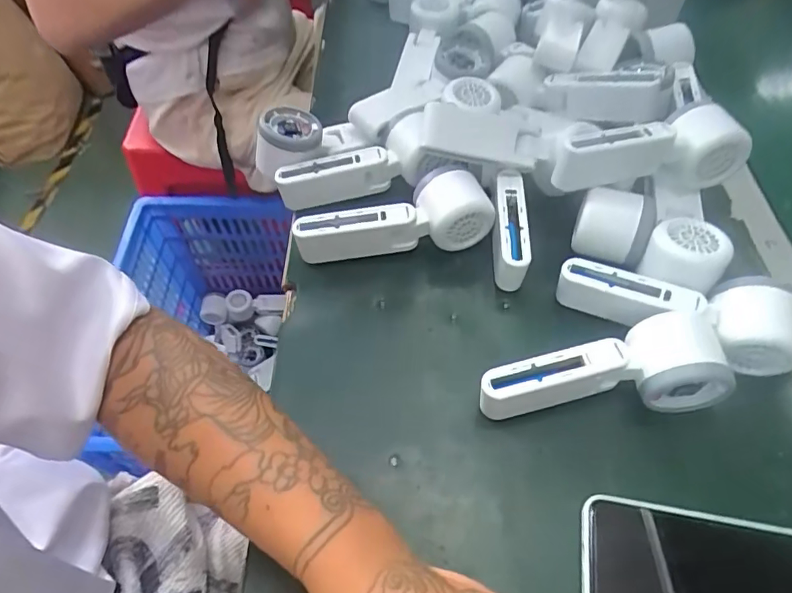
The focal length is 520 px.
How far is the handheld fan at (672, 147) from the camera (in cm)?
43.8
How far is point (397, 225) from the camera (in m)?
0.420
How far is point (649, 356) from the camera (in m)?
0.333
